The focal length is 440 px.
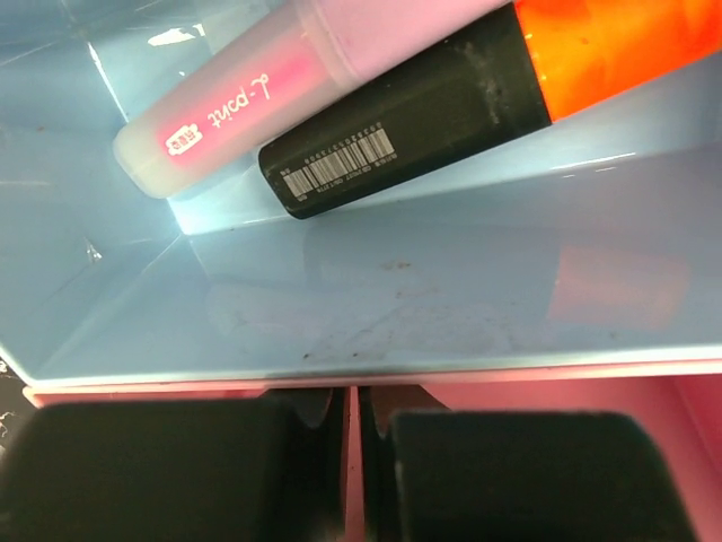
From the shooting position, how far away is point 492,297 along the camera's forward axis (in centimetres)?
8.1

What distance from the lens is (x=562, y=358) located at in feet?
0.214

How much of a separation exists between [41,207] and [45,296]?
2.2 cm

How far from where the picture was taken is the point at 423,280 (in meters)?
0.091

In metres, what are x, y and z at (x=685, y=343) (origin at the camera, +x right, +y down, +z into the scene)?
(0.045, 0.009, 0.060)

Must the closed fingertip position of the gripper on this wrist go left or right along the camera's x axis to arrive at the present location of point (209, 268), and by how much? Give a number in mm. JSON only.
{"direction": "left", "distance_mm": 42}

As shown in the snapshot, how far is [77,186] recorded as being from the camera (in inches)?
4.64

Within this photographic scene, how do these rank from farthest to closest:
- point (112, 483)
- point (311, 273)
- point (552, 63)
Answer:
point (311, 273)
point (552, 63)
point (112, 483)

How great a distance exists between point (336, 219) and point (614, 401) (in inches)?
4.05

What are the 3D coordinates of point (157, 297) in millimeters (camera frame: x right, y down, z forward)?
(-56, 6, 120)

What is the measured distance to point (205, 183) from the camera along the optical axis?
0.141 meters

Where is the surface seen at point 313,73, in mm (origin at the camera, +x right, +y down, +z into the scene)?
(-11, -45, 98)

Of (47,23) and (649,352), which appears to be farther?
(47,23)

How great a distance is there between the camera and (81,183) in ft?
0.392

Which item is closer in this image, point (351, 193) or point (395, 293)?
point (395, 293)

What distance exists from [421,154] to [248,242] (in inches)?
2.37

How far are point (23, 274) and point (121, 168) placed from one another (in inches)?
1.77

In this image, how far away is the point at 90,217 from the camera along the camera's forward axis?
0.121m

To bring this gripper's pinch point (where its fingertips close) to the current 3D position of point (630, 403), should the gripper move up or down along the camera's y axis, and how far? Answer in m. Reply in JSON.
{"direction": "down", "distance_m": 0.020}

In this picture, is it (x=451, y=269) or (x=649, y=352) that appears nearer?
(x=649, y=352)

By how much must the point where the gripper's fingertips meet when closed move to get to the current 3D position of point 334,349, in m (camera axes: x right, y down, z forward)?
(-0.003, -0.006, -0.068)

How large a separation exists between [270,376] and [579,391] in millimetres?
107

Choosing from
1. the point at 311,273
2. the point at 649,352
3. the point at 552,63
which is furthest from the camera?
the point at 311,273

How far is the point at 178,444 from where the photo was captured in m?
0.032

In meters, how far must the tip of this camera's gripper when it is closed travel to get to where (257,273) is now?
0.046

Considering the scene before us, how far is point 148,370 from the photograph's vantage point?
0.092m

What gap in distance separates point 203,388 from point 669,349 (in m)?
0.080
